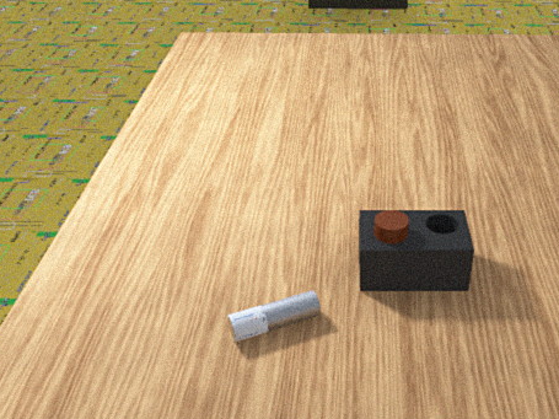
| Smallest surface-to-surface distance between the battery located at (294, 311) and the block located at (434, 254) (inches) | 1.6 inches |
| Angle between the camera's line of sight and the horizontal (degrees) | 35° |
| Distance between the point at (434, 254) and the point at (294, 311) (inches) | 4.7 inches |
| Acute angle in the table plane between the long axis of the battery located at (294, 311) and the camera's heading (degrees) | 73° |
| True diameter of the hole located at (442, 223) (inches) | 1.1 inches |
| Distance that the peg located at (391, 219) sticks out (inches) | 0.5 inches |
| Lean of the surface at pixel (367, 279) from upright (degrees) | 0° |
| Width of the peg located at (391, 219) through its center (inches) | 1.1 inches |
